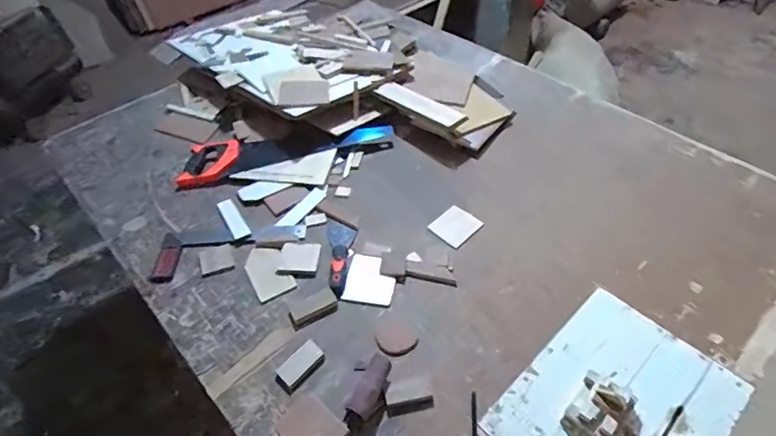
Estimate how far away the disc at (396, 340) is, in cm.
84.4
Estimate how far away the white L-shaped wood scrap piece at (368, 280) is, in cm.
92.2
